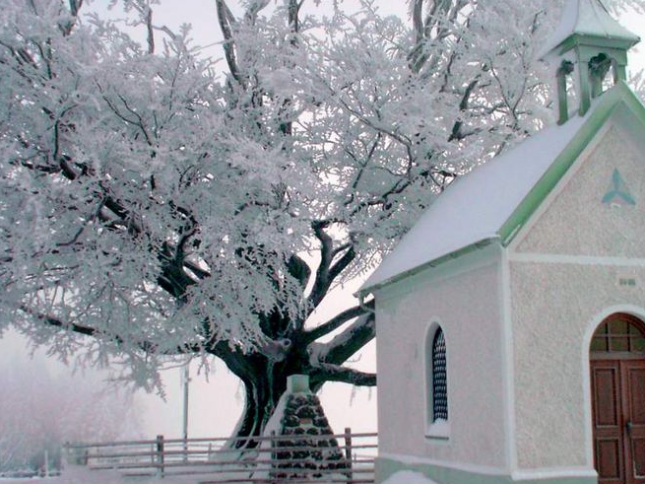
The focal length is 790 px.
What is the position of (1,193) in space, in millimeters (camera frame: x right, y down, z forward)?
(-7494, -1126, 18441)

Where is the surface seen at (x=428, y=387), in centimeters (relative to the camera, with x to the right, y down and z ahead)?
(198, 272, 1477)

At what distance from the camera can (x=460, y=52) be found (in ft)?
73.8

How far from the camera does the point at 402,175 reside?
21.4 meters

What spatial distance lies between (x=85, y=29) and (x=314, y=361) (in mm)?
11281

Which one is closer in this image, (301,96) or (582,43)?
(582,43)

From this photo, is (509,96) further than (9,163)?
Yes

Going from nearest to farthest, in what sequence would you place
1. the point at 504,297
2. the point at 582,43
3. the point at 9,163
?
the point at 504,297 → the point at 582,43 → the point at 9,163

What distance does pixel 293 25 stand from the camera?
2403cm

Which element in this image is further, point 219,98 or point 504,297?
point 219,98

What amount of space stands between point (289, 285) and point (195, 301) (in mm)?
2473

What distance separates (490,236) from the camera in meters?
12.0

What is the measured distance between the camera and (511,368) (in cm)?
1209

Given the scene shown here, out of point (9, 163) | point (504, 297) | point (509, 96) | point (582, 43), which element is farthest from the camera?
point (509, 96)

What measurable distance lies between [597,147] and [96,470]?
15.9 metres

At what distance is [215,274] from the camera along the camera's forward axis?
19.3m

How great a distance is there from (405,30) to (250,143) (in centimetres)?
718

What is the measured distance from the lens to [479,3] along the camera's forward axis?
24.1m

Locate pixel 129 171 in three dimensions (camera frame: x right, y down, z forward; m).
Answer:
(-4.57, -1.68, 18.77)

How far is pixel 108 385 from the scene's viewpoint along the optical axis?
69.9 feet

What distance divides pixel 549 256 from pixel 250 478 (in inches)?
418

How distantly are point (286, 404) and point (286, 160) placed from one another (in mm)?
6086

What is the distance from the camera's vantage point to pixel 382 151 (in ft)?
72.2
